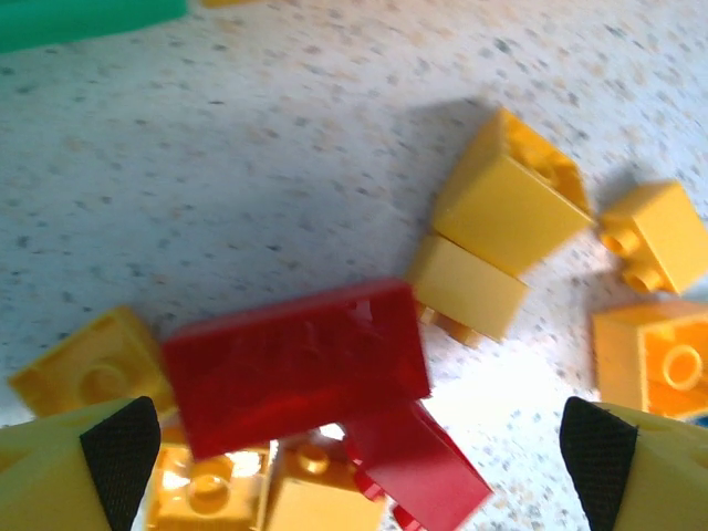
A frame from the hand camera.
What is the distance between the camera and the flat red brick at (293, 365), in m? Close to 0.109 m.
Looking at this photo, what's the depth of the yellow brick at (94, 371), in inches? Roughly 4.4 in.
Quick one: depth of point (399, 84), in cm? 12.9 cm from the camera.
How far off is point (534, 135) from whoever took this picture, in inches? It's 5.0 in away.
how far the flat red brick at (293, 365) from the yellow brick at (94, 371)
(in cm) Somewhere around 5.3 cm.
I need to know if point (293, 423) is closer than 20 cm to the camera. yes
